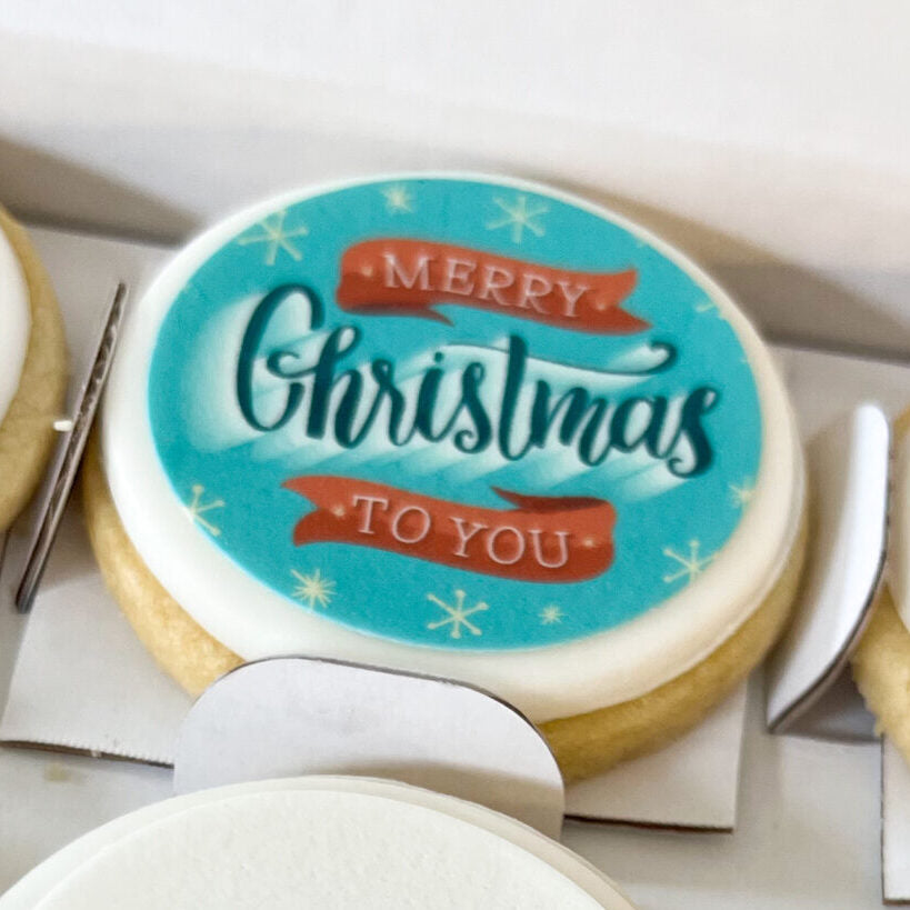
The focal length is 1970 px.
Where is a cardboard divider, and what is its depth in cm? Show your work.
Pixel: (368, 737)
Opposite edges: (188, 713), (555, 760)
Size in pixels = sqrt((555 - 188)**2 + (760 - 713)**2) = 370 px
Physical size ~ 3.4 cm
Distance from the camera = focal length * physical size / size in pixels = 1970 * 3.4 / 370 = 18.1 cm
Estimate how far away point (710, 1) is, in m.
0.22
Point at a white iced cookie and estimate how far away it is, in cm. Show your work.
Pixel: (452, 459)
Opposite edges: (113, 387), (797, 531)
Size in pixels = sqrt((797 - 113)**2 + (531 - 387)**2) = 699 px
Physical size ~ 6.9 cm
Distance from the camera = focal length * physical size / size in pixels = 1970 * 6.9 / 699 = 19.4 cm
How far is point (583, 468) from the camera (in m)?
0.20
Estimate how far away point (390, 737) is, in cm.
18.1
